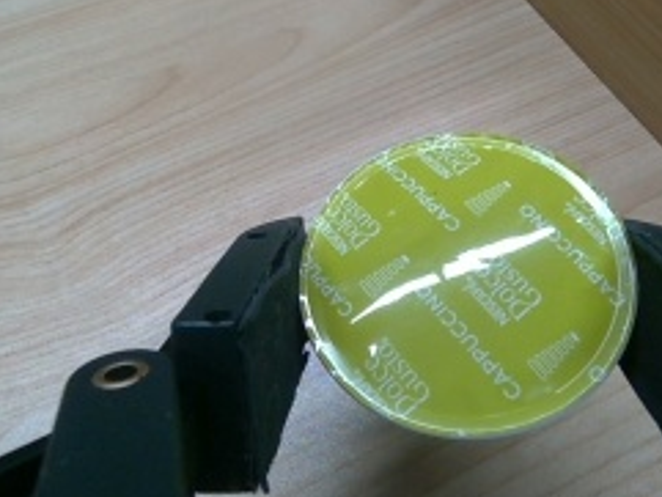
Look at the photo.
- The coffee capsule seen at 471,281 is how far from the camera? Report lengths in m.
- 0.082 meters
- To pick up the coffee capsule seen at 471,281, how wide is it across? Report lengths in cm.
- 4.6 centimeters
